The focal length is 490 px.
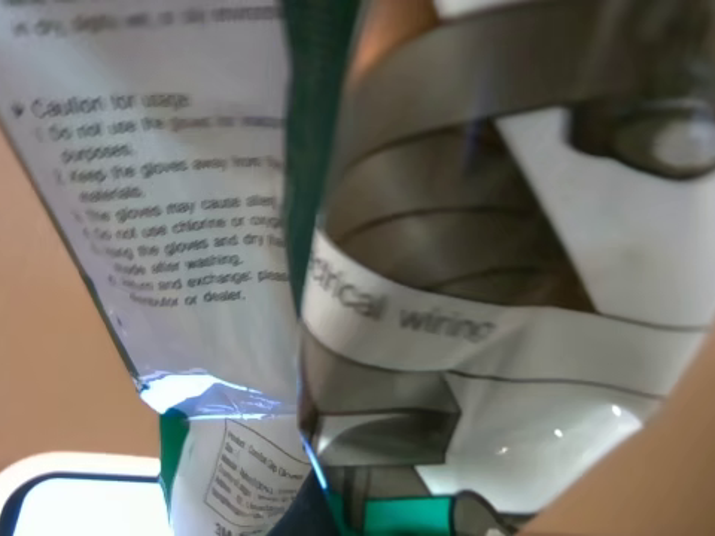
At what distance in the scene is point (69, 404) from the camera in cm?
26.9

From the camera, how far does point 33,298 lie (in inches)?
9.61

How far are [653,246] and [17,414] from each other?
0.304 meters

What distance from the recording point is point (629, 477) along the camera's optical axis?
1.544ft

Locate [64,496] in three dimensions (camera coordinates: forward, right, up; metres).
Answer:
(0.195, -0.114, -0.090)

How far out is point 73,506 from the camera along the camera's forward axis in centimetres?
19.4

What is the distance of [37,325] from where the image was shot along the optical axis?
0.250 meters

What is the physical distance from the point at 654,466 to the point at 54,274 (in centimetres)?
55.2

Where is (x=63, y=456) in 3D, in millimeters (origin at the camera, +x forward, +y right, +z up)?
(213, -126, -81)

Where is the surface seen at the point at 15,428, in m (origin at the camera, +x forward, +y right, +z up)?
(0.264, -0.180, -0.085)

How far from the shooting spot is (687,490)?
519mm

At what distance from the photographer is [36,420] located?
267 mm

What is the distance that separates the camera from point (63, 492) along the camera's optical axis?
19.6cm

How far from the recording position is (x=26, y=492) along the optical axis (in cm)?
19.1
